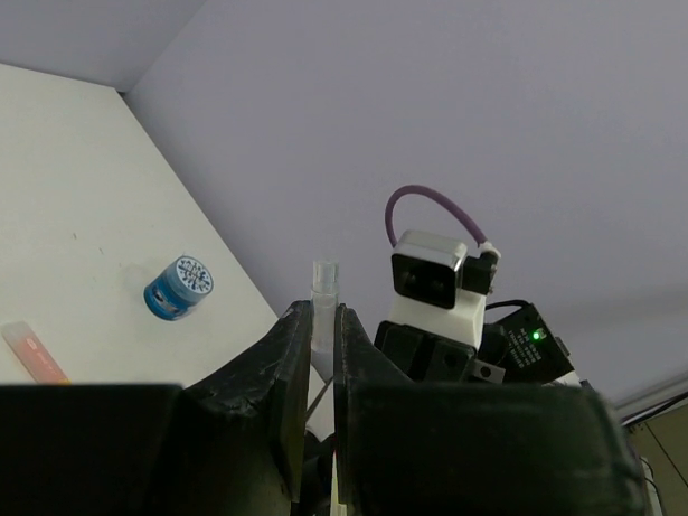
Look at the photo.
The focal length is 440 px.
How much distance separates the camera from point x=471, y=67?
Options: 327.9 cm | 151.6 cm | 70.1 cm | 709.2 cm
70.1 cm

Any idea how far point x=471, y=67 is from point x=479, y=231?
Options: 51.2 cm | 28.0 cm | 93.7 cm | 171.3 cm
51.2 cm

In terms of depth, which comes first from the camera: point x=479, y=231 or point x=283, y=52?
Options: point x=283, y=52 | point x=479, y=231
point x=479, y=231

